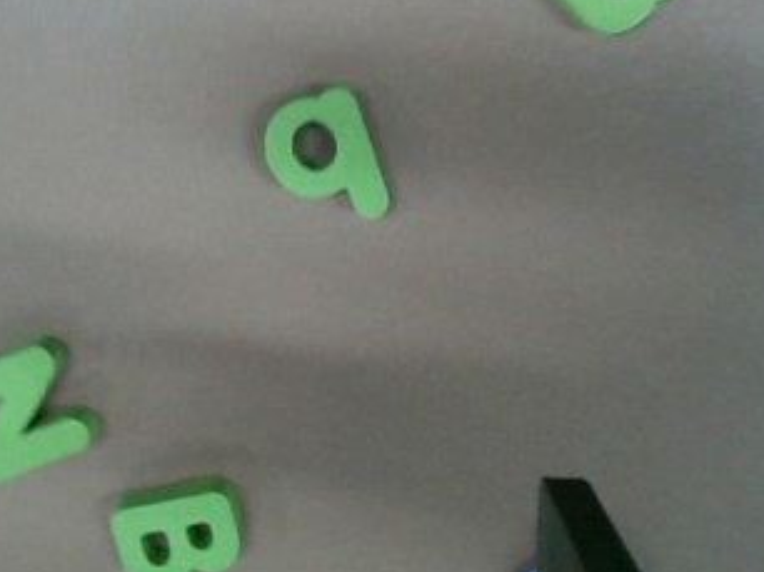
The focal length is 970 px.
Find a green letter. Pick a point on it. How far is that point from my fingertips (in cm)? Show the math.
Where the fingertips would meet: pixel (254, 524), depth ≈ 16.4 cm
Green letter: pixel (176, 533), depth ≈ 24.6 cm
Forward = object depth - fingertip depth = 24.6 - 16.4 = 8.2 cm
Right of the fingertips ≈ -2.5 cm
Down from the fingertips ≈ 3.3 cm
Straight-line distance = √(forward² + right² + down²) = √(8.2² + (-2.5)² + 3.3²) = 9.2 cm
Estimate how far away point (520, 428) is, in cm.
24.7
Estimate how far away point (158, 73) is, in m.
0.232
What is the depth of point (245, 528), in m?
0.253
